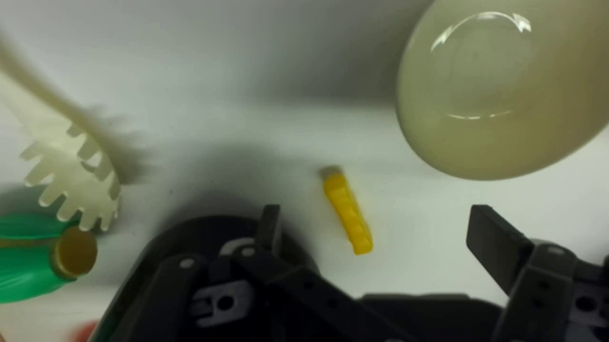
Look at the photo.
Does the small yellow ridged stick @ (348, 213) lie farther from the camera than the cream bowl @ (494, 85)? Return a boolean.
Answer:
True
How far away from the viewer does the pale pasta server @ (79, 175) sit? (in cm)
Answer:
The distance between the lens and the pale pasta server @ (79, 175) is 16.8 centimeters.
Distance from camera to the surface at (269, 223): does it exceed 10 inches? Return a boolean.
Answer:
False
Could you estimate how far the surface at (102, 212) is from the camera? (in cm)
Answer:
Along the camera's viewing axis, the surface at (102, 212) is 17.3 centimeters out.
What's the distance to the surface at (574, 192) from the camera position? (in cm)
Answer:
Along the camera's viewing axis, the surface at (574, 192) is 19.2 centimeters out.
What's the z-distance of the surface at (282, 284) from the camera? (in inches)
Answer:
From the lens, the surface at (282, 284) is about 3.6 inches away.
